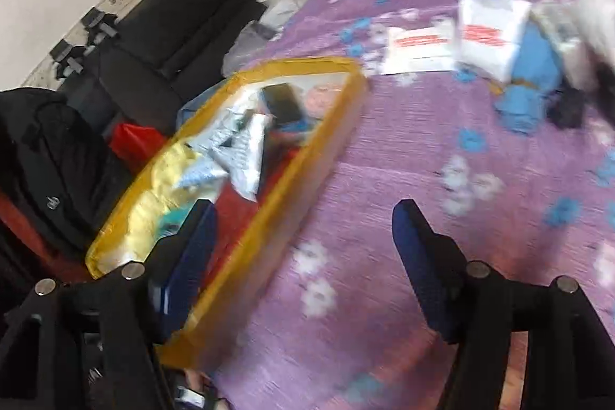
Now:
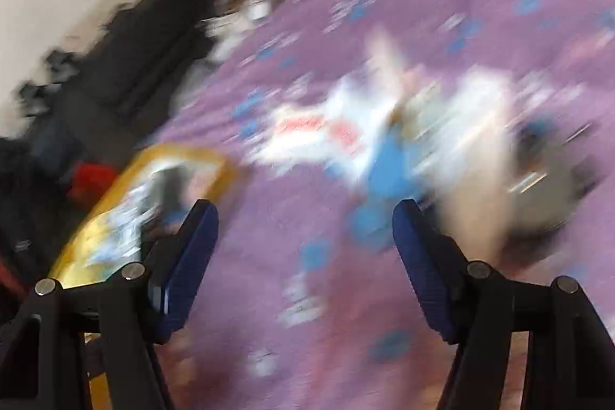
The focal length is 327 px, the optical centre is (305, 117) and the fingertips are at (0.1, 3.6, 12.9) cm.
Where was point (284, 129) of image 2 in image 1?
[402, 45]
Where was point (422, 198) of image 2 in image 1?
[565, 77]
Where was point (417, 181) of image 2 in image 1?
[563, 61]
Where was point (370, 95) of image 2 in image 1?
[501, 2]
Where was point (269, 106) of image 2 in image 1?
[374, 32]
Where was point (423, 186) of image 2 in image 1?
[568, 65]
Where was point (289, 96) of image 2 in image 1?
[402, 19]
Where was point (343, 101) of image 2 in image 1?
[473, 11]
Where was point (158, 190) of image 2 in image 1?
[264, 106]
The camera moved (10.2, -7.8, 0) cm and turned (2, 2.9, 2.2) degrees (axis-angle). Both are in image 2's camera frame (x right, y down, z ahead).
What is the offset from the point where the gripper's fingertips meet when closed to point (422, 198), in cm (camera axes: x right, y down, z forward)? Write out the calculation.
In image 1: (565, 77)
Lens distortion: too large to triangulate
Estimated depth ~ 18.6 cm
Right of the camera ~ 7.1 cm
Down from the camera ~ 4.9 cm
Offset = (right, down, depth) - fingertips = (7.1, 4.9, 18.6) - (0.1, 3.6, 12.9) = (7.0, 1.3, 5.7) cm
Would closing now pinch that exact spot? no
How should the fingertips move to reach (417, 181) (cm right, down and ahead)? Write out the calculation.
In image 1: (563, 61)
Lens distortion: too large to triangulate
Estimated depth ~ 18.5 cm
Right of the camera ~ 6.7 cm
Down from the camera ~ 3.8 cm
Offset = (right, down, depth) - fingertips = (6.7, 3.8, 18.5) - (0.1, 3.6, 12.9) = (6.6, 0.2, 5.6) cm
Would closing now pinch that exact spot? no
